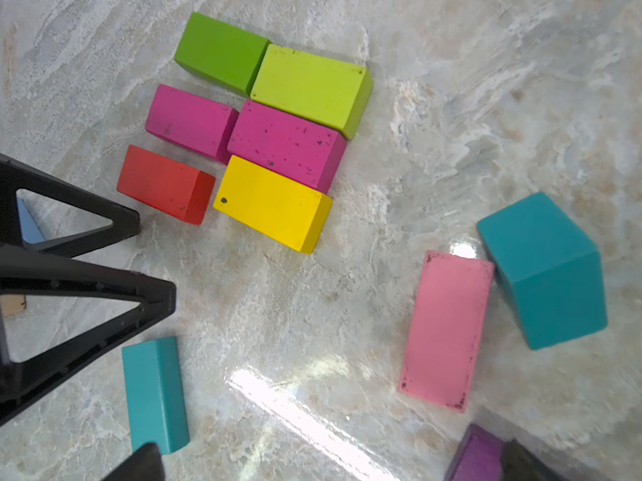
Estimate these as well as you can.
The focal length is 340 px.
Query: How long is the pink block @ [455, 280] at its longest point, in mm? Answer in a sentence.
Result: A ruler laid along the pink block @ [455, 280] would read about 59 millimeters.
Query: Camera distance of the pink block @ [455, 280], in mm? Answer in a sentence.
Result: The range from the camera to the pink block @ [455, 280] is 147 millimeters.
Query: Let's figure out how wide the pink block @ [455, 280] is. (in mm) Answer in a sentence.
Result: The physical width of the pink block @ [455, 280] comes out to 29 millimeters.
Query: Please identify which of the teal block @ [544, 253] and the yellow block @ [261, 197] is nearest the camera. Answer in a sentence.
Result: Between the teal block @ [544, 253] and the yellow block @ [261, 197], the one closer to the camera is the teal block.
